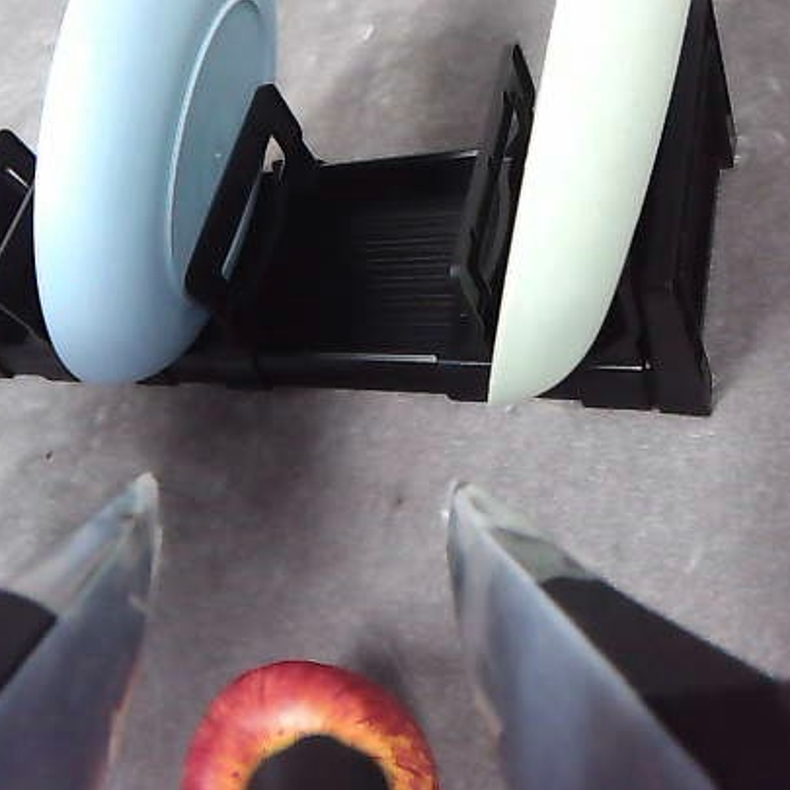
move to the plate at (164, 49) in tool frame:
0.042 m left / 0.058 m up / 0.164 m forward.
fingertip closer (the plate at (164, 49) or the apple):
The apple.
